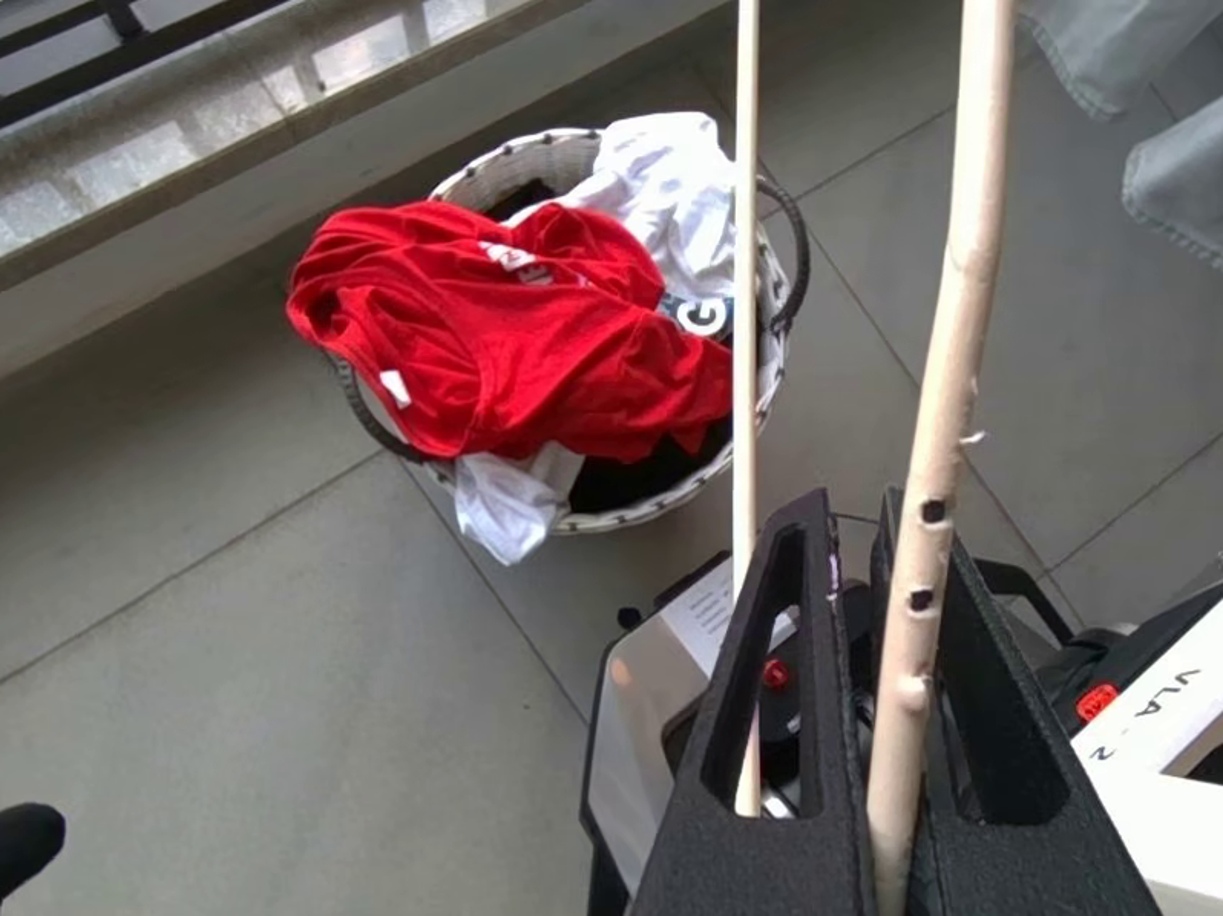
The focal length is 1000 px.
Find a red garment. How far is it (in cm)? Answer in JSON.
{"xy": [474, 304], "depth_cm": 83.1}
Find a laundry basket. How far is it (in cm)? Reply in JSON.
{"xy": [549, 158], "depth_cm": 91.2}
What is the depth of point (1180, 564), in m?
1.415
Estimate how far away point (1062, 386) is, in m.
1.401
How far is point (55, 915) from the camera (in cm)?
104.5
